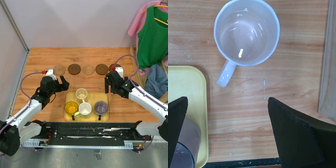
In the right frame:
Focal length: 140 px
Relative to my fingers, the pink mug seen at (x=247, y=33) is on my right.
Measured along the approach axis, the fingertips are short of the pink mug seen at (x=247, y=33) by 6 in.
